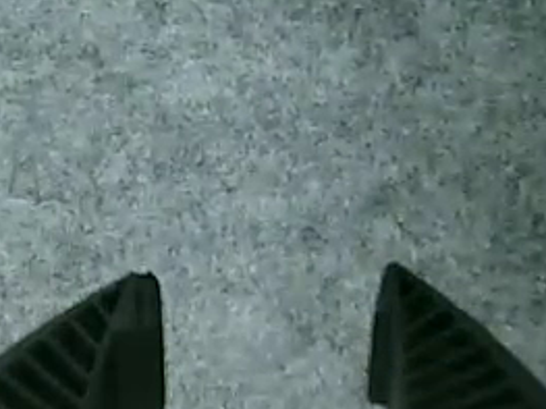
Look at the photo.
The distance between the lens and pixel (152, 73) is 0.222 m.
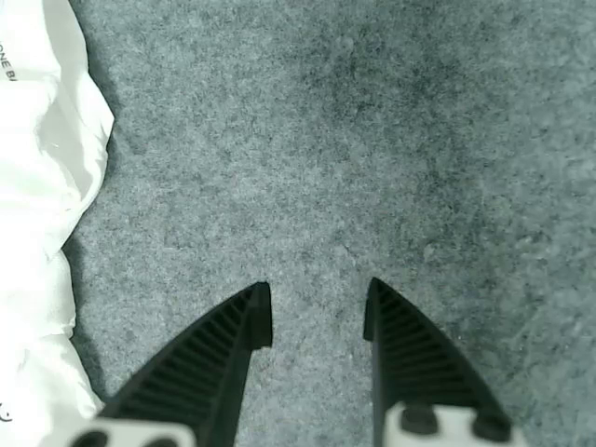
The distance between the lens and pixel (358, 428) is 0.241 m.
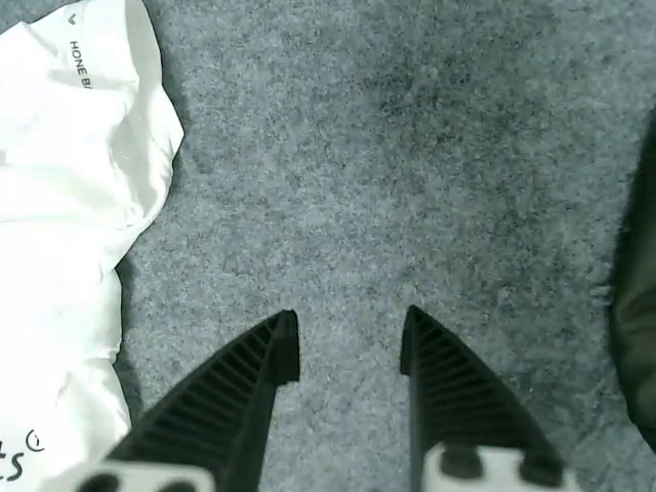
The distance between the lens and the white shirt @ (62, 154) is 0.193 m.
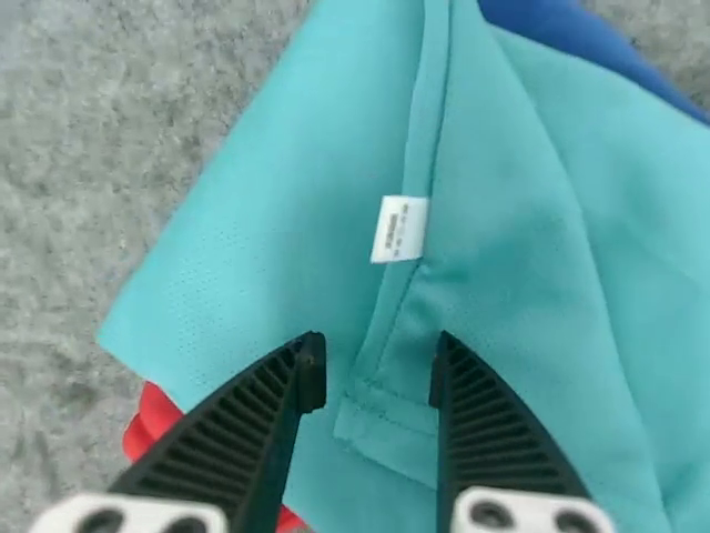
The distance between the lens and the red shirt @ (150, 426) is 0.148 m.
